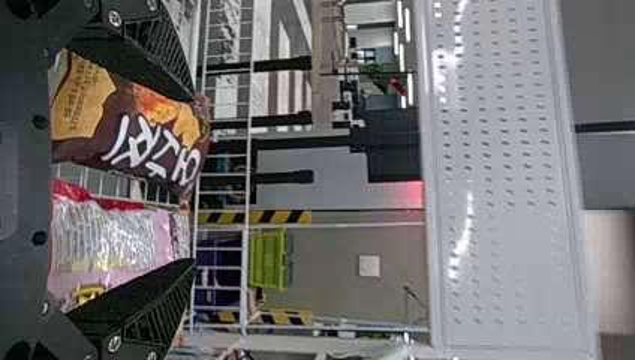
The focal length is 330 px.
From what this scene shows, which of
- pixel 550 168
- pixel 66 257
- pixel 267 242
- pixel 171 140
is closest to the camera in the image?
pixel 66 257

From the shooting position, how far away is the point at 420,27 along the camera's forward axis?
0.483 m

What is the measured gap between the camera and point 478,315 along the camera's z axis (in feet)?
1.314

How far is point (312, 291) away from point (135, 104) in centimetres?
176.0

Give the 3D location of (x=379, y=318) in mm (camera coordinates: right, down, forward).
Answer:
(323, 752, 1752)

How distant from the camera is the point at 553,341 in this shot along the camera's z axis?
387mm

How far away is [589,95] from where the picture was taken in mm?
1951

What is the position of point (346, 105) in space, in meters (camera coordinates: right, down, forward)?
(0.603, -1.679, 7.347)

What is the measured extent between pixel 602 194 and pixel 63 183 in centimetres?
235.9

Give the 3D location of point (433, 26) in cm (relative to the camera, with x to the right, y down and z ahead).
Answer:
(16.9, -22.8, 47.9)

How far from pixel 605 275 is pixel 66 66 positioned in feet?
6.886

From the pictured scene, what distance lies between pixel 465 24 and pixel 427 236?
0.313 m

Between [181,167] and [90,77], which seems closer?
[90,77]

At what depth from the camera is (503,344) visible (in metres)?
0.393

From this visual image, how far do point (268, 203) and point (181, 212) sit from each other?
165.9 cm

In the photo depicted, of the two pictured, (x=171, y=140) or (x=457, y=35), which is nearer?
(x=171, y=140)

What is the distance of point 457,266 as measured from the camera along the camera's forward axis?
0.413m

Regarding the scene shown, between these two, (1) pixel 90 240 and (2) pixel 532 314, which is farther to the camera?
(2) pixel 532 314

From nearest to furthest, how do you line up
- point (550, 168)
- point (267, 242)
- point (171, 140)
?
point (171, 140), point (550, 168), point (267, 242)

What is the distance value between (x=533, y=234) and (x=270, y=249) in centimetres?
141.9

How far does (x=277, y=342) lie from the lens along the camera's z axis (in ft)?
1.407

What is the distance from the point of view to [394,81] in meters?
6.050

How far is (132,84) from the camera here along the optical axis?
0.265 metres
